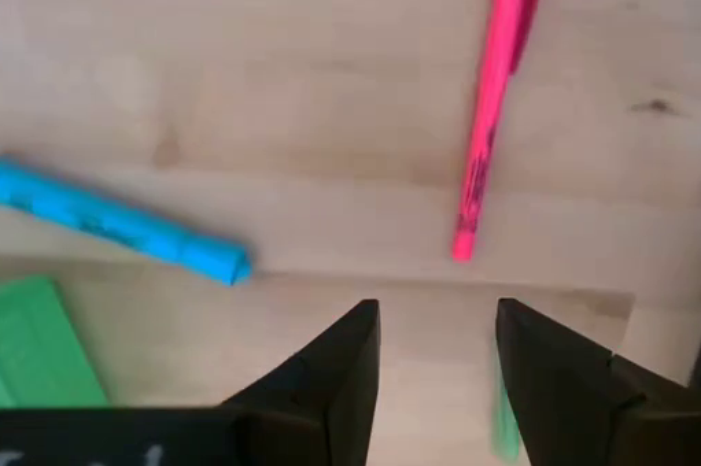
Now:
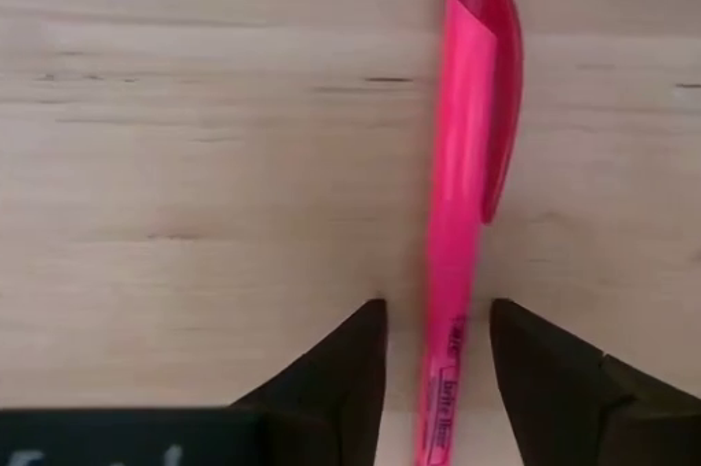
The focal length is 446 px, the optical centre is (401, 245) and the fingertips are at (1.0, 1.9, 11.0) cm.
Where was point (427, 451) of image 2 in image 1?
[467, 204]
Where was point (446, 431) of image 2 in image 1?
[479, 193]
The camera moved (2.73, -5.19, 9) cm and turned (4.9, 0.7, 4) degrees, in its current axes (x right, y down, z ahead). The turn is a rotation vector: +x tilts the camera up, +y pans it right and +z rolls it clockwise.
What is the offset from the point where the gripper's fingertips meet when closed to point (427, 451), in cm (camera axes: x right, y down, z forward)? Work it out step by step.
Same point in image 1: (467, 204)
Lens distortion: small
Without the rotation = (467, 204) rotated by (-4.9, -0.7, -4) degrees = (459, 238)
Parallax in y = 238 − 451 = -213 px
Pixels from centre = 238 − 245 = -7 px
Depth = (focal length × move down − pixels from centre × move ahead) / parallax = (446 × (-5.19) − (-7) × 9) / (-213) = (-2314.74 − (-63)) / (-213) = -2251.74 / (-213) = 10.6 cm
Right of the camera = (x − centre x) × depth / focal length = (427 − 401) × 10.6 / 446 = 0.6 cm
Down from the camera = (y − centre y) × depth / focal length = (451 − 245) × 10.6 / 446 = 4.9 cm
From the fingertips = (right, down, depth) − fingertips = (0.6, 4.9, 10.6) − (1.0, 1.9, 11.0) = (-0.4, 3.0, -0.4) cm
Between the fingers? no
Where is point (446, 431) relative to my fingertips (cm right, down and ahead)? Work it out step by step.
Same point in image 1: (479, 193)
Lens distortion: small
Without the rotation = (479, 193) rotated by (-4.9, -0.7, -4) degrees = (470, 226)
Parallax in y = 226 − 431 = -205 px
Pixels from centre = 226 − 245 = -19 px
Depth = (focal length × move down − pixels from centre × move ahead) / parallax = (446 × (-5.19) − (-19) × 9) / (-205) = (-2314.74 − (-171)) / (-205) = -2143.74 / (-205) = 10.5 cm
Right of the camera = (x − centre x) × depth / focal length = (446 − 401) × 10.5 / 446 = 1.1 cm
Down from the camera = (y − centre y) × depth / focal length = (431 − 245) × 10.5 / 446 = 4.4 cm
From the fingertips = (right, down, depth) − fingertips = (1.1, 4.4, 10.5) − (1.0, 1.9, 11.0) = (0.1, 2.5, -0.5) cm
Between the fingers? no
